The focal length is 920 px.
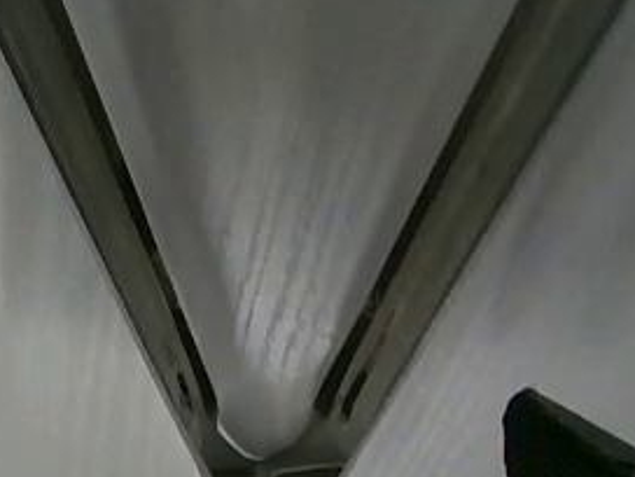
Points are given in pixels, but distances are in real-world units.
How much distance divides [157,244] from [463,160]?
49 millimetres

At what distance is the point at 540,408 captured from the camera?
0.136m

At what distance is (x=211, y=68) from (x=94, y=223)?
2.9 centimetres

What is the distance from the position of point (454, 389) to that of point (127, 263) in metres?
0.067

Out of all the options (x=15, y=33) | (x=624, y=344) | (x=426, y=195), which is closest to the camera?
(x=15, y=33)

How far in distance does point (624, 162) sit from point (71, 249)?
86 mm

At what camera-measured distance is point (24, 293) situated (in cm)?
15.4

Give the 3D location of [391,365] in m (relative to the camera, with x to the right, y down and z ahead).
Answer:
(0.013, 0.023, 0.163)

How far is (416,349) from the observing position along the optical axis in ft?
0.530

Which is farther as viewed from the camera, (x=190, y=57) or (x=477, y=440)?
(x=477, y=440)

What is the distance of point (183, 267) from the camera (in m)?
0.150

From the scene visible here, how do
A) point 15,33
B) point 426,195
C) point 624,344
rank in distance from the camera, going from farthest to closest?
1. point 624,344
2. point 426,195
3. point 15,33

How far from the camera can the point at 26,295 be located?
15.5 cm

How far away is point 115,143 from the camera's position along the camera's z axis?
13.2 centimetres

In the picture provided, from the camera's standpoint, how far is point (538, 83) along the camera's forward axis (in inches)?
4.96

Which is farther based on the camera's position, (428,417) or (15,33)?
(428,417)

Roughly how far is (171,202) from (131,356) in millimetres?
38

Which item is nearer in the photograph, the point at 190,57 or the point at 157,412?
the point at 190,57

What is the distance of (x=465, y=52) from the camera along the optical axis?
12.3cm

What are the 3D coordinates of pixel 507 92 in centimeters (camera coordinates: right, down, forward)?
(2.5, -2.0, 12.7)

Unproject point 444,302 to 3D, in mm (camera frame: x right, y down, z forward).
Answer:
(21, 11, 154)

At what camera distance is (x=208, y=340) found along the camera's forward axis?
0.530 ft

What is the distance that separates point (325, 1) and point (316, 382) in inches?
3.00
